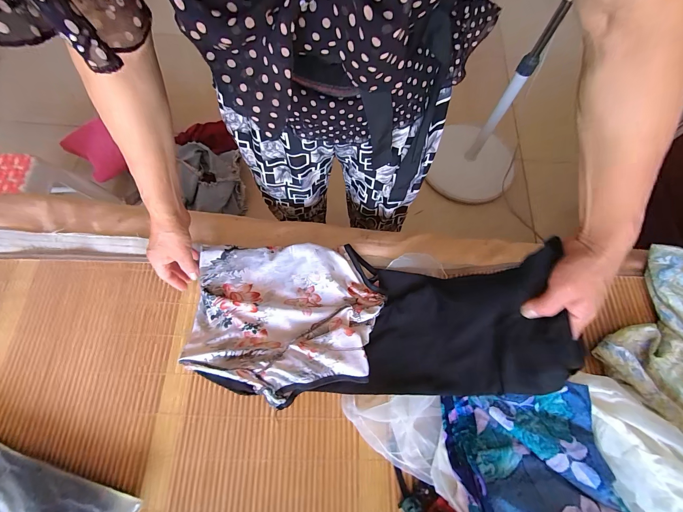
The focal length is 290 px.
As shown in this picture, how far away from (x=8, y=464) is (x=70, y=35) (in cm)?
54.6

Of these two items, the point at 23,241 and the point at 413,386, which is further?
the point at 23,241

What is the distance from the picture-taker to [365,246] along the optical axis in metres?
0.544

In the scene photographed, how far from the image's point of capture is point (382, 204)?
602mm

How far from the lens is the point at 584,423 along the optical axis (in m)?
0.407

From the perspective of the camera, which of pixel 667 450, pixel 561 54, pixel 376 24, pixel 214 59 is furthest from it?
pixel 561 54

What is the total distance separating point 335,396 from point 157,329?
0.311 meters

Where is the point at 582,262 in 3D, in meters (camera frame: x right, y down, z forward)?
(0.234, 0.006, 0.287)

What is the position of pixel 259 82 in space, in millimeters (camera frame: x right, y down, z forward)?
(-63, -133, 226)

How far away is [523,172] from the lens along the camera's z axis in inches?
47.19

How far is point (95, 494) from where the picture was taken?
0.390 m

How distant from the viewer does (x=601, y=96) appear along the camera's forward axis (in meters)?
0.263

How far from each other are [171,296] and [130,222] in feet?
0.577

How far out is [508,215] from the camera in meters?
1.090

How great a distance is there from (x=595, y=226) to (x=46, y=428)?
2.463 ft

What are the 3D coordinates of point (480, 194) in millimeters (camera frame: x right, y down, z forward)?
(539, -237, 1144)

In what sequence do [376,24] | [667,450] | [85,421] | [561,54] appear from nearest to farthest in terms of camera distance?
[376,24]
[667,450]
[85,421]
[561,54]

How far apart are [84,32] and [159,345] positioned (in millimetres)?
432

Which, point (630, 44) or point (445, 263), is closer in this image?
point (630, 44)

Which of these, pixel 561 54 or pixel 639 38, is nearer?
pixel 639 38

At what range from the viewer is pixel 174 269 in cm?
46.5

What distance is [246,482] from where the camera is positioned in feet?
1.364

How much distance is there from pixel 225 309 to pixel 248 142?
0.262m
